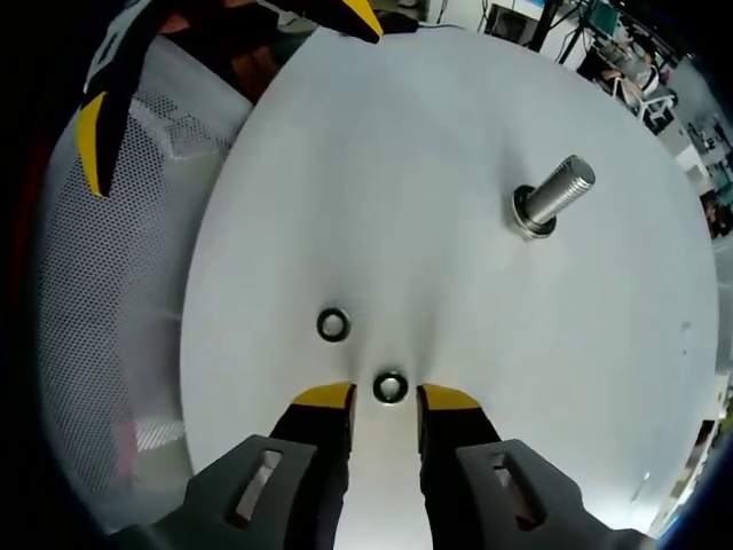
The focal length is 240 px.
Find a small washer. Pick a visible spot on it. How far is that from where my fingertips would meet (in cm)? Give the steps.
Where the fingertips would meet: at (383, 391), depth ≈ 12.5 cm
Small washer: at (389, 389), depth ≈ 12.1 cm
Ahead = object depth - fingertip depth = 12.1 - 12.5 = -0.4 cm
Right of the fingertips ≈ 0.3 cm
Down from the fingertips ≈ -0.4 cm
Distance = sqrt(ahead^2 + right^2 + down^2) = sqrt((-0.4)^2 + 0.3^2 + (-0.4)^2) = 0.6 cm
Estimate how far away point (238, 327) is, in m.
0.13
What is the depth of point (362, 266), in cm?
13.6
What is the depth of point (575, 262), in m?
0.13
